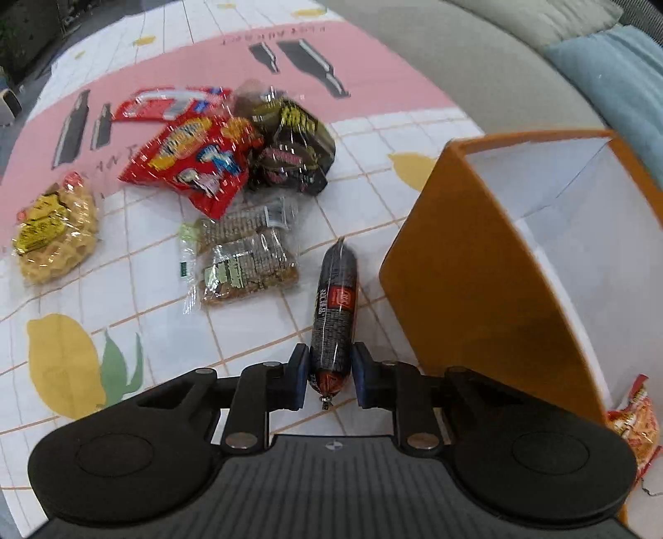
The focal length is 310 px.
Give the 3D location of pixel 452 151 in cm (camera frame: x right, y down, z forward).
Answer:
(4.2, -4.5, 9.7)

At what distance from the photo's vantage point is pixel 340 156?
23.7 cm

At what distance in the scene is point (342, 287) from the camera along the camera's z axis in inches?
6.42

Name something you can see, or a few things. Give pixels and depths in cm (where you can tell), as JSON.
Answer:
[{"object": "yellow waffle bag", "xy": [56, 230]}, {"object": "orange box", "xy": [476, 265], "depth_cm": 10.5}, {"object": "tablecloth", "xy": [257, 344], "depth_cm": 17.2}, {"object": "black bag", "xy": [296, 153], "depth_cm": 20.3}, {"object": "dark sausage stick", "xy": [333, 314], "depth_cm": 15.5}]

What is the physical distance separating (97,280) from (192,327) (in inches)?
3.45

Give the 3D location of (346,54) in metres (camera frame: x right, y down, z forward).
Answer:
(0.017, -0.286, 0.321)

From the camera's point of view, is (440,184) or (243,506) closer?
(243,506)

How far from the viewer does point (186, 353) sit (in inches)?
6.49

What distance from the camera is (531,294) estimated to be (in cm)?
8.2

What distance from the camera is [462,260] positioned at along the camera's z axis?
0.364 feet

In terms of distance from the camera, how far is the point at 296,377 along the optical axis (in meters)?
0.107

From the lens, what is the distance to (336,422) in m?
0.159

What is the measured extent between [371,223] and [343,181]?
4.2 centimetres

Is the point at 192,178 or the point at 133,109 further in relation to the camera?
the point at 133,109

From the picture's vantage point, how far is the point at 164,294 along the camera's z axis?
0.582 ft

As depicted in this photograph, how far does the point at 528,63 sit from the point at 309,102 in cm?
49.9

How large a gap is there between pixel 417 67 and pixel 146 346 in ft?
1.408
